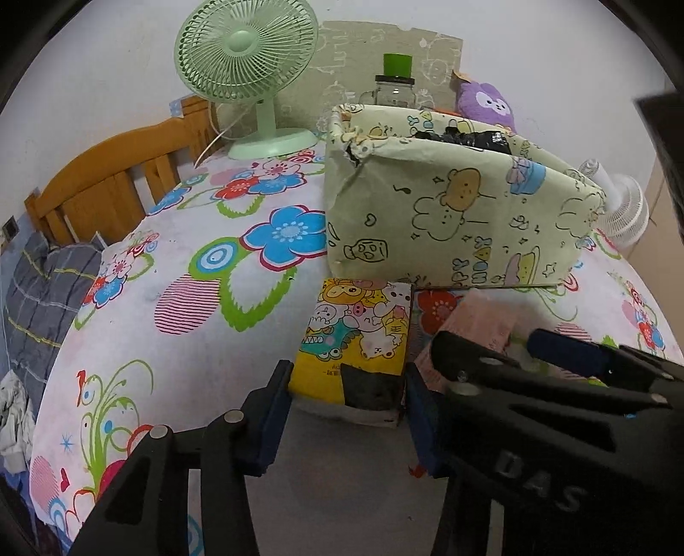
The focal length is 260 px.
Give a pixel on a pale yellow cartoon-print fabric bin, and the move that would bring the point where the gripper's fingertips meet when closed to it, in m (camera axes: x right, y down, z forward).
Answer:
[462, 205], offset (0.059, -0.081, -0.013)

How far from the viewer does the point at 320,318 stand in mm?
123

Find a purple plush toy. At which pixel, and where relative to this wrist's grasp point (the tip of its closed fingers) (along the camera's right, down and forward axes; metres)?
(485,103), offset (0.295, -0.444, 0.247)

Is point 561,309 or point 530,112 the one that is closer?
point 561,309

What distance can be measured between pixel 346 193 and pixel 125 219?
2.708 ft

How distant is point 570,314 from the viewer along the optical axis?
157 millimetres

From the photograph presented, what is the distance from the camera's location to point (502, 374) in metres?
0.070

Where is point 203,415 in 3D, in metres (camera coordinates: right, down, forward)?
(-0.074, 0.061, 0.114)

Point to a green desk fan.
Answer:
(248, 77)

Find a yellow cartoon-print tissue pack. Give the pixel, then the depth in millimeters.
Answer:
[364, 334], 116 millimeters

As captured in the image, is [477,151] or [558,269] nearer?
[477,151]

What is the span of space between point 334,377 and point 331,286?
0.052 meters

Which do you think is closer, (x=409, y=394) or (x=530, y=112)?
(x=409, y=394)

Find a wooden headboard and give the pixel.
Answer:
(111,180)

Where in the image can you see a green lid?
(397, 66)

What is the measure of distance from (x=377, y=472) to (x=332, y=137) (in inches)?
6.07

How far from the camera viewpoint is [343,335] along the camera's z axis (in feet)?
0.381

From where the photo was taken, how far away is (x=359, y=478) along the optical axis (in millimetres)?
97

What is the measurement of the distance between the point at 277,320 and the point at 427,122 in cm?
22.5

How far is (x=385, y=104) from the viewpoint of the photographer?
14.49 inches

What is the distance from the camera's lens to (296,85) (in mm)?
425

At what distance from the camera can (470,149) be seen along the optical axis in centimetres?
9.6

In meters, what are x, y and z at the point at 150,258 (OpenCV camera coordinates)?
(-0.189, -0.040, 0.203)
